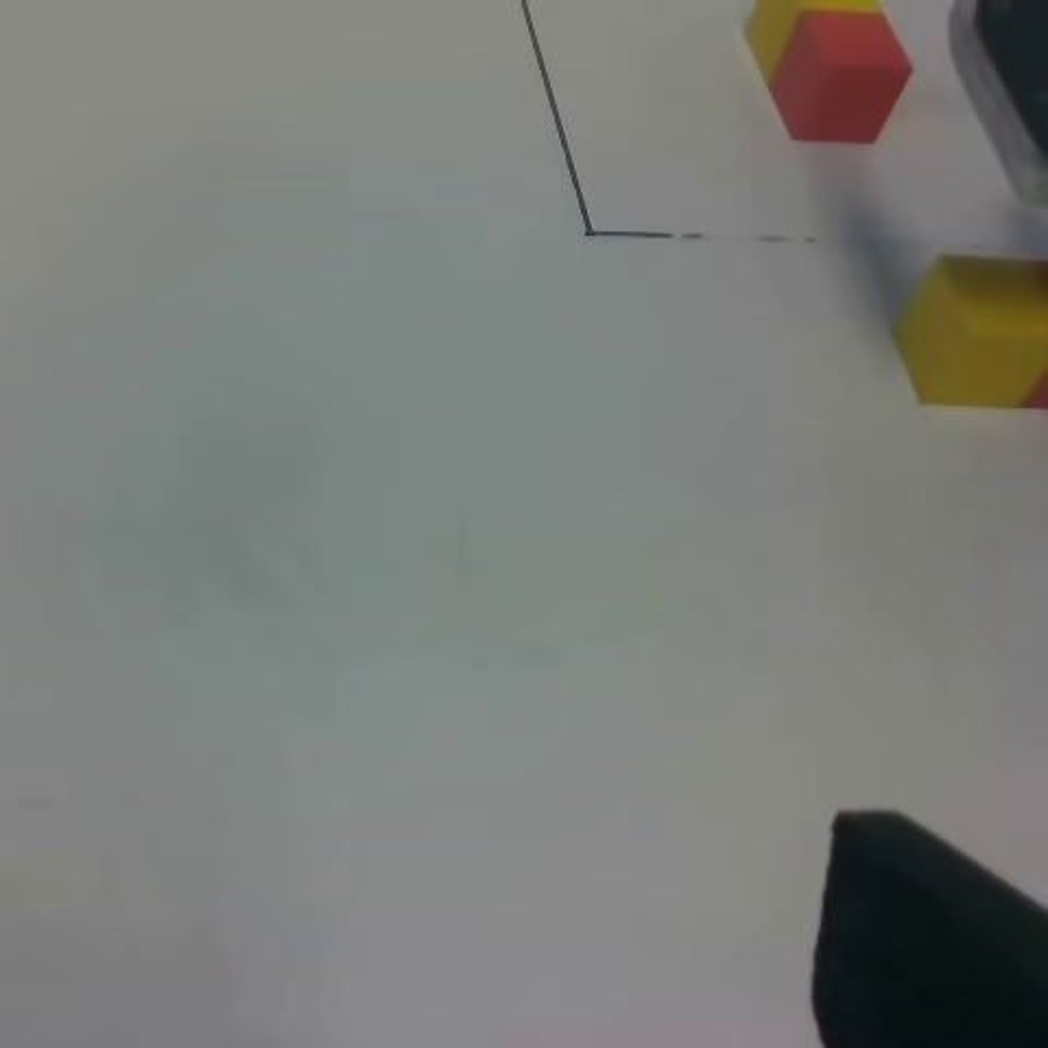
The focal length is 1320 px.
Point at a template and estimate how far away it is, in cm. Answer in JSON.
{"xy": [673, 132], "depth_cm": 58.8}
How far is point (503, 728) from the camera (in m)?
0.397
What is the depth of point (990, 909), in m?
0.100
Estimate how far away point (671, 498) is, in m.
0.460
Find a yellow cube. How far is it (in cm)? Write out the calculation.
Location: (974, 326)
Edges: (971, 256), (971, 407)
Size in the image = 407 − 256 = 151 px
Actual size ≈ 5.6 cm
Depth = focal length × actual size / size in the image = 1320 × 5.6 / 151 = 49.0 cm
